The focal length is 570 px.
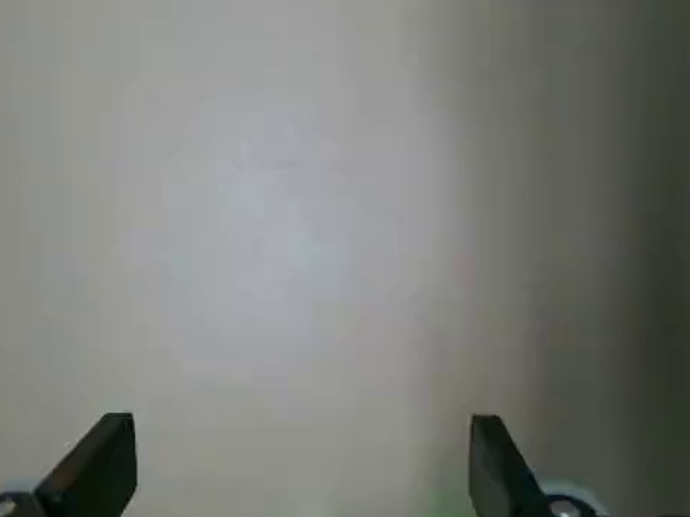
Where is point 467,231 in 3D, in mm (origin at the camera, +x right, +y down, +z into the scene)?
(126, -28, 587)

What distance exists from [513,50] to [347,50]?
0.512 feet

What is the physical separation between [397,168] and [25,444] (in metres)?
0.56

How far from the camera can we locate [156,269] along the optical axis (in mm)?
618

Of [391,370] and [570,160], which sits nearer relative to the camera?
[570,160]

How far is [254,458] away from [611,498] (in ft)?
1.39

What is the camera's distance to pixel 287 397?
2.165 ft

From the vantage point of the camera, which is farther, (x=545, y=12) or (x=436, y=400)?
(x=436, y=400)

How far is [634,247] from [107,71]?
1.836ft

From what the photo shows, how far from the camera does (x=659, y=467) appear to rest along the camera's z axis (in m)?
0.66

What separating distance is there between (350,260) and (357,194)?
0.07 metres

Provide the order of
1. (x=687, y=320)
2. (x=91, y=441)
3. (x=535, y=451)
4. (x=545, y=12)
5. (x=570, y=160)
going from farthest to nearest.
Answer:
(x=535, y=451), (x=687, y=320), (x=570, y=160), (x=545, y=12), (x=91, y=441)

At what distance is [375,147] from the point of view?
56.4 centimetres

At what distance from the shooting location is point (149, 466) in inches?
27.60

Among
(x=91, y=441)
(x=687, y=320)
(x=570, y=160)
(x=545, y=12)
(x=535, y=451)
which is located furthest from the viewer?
(x=535, y=451)

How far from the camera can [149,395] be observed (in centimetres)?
66.9

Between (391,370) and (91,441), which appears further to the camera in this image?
(391,370)

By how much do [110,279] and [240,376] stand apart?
18.0 centimetres

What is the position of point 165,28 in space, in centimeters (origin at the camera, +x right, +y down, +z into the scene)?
(-17.3, -22.1, 53.7)

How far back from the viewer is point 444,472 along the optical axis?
68.1cm

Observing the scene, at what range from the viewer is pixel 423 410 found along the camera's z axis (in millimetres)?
656

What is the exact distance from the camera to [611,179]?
0.56m

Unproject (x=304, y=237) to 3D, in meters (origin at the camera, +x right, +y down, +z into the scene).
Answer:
(-0.042, -0.023, 0.598)
